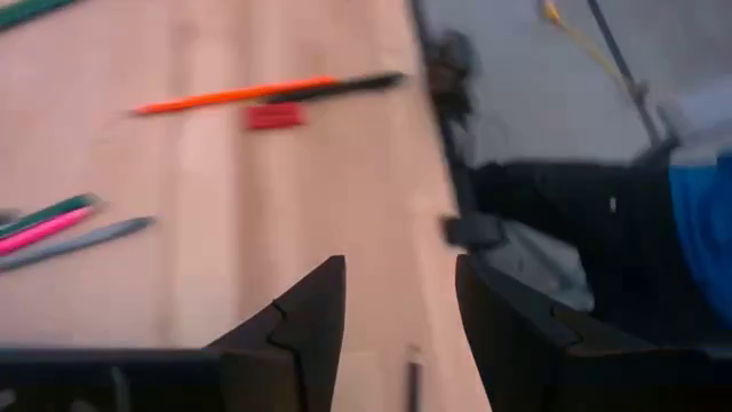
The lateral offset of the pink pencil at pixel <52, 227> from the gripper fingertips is 8.4 inches left.
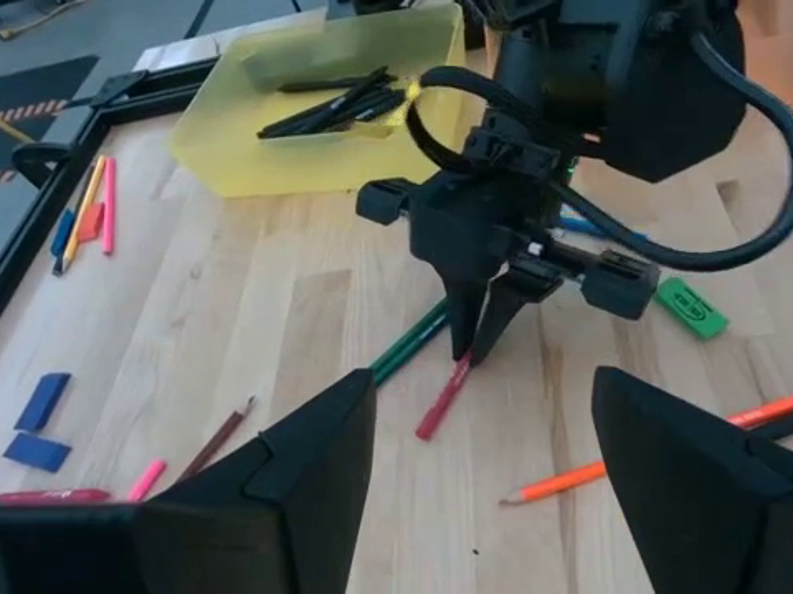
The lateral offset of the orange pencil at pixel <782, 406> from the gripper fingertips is 7.0 inches right.
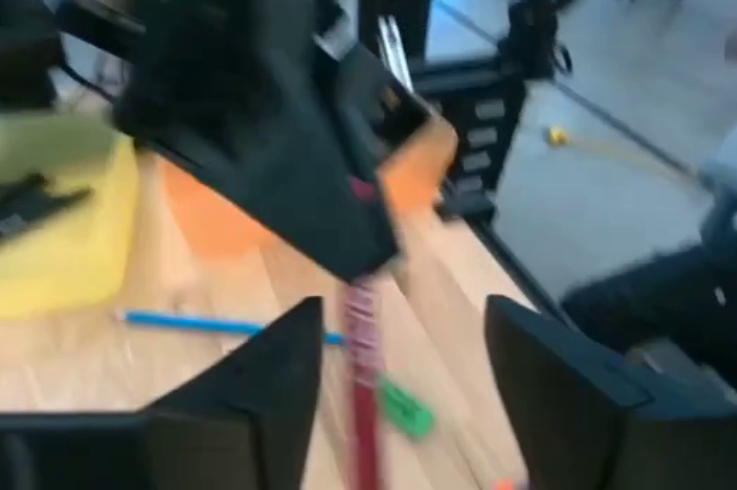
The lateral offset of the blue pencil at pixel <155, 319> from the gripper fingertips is 6.4 inches left.
